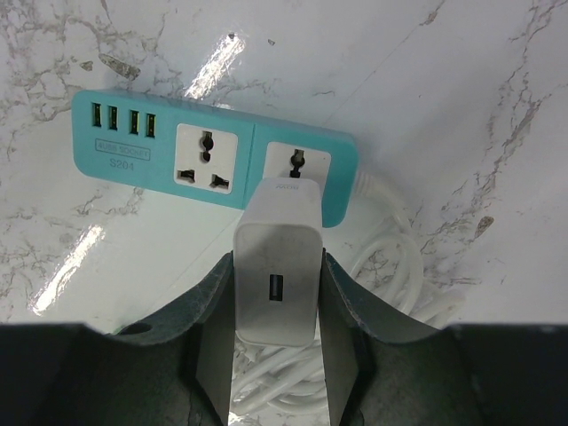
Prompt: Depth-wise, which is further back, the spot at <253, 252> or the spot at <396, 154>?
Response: spot at <396, 154>

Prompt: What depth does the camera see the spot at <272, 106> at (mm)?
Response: 203

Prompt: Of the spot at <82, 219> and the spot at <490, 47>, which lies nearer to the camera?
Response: spot at <490, 47>

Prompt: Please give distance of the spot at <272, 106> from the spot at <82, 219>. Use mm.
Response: 160

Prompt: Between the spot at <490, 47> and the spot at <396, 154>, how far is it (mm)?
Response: 70

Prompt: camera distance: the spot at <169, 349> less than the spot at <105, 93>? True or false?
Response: True.

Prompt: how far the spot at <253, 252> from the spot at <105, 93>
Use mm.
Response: 131

